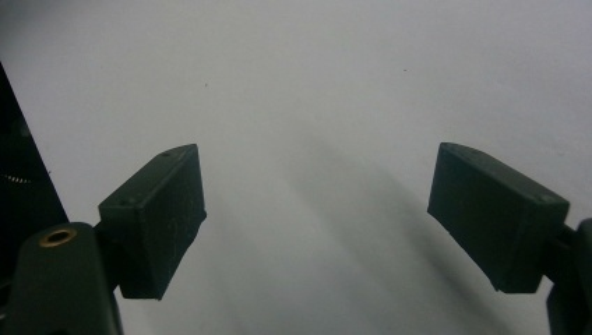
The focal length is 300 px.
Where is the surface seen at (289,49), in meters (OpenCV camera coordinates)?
(-0.003, -0.067, 0.172)

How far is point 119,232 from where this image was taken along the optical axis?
6.6 cm

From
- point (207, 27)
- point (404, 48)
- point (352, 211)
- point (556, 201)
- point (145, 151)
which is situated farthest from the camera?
point (207, 27)

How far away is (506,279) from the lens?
70 millimetres

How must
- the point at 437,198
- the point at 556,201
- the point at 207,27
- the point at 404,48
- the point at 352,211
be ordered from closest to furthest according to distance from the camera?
the point at 556,201 → the point at 437,198 → the point at 352,211 → the point at 404,48 → the point at 207,27

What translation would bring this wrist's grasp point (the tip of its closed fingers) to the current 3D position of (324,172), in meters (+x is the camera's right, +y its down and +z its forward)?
(0.005, -0.004, 0.028)

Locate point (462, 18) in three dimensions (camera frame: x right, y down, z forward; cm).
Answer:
(8.2, -7.3, 14.8)

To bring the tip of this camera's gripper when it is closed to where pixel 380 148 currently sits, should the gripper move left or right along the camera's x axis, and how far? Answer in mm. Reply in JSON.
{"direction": "right", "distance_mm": 30}

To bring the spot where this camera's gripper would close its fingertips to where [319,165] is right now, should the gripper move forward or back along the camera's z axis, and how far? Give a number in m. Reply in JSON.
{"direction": "forward", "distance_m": 0.030}

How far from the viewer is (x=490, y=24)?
14.3cm

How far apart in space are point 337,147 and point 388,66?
0.049m

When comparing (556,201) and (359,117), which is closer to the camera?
(556,201)

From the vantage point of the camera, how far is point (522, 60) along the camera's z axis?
0.435 feet

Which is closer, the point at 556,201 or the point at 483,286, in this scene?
the point at 556,201

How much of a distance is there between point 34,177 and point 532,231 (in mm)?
258

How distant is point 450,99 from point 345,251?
3.24 inches

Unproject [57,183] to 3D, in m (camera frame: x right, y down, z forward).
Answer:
(-0.147, 0.010, 0.186)

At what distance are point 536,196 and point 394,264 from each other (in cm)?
6.4

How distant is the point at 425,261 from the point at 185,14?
0.696ft

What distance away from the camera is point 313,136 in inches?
5.87

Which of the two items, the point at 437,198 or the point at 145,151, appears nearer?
the point at 437,198

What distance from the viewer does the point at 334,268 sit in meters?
0.125

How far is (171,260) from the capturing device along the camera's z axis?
0.256ft

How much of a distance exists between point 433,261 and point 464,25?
113 mm

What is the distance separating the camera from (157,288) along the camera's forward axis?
71 millimetres

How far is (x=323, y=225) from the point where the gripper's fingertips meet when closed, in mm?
28

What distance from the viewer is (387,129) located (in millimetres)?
139
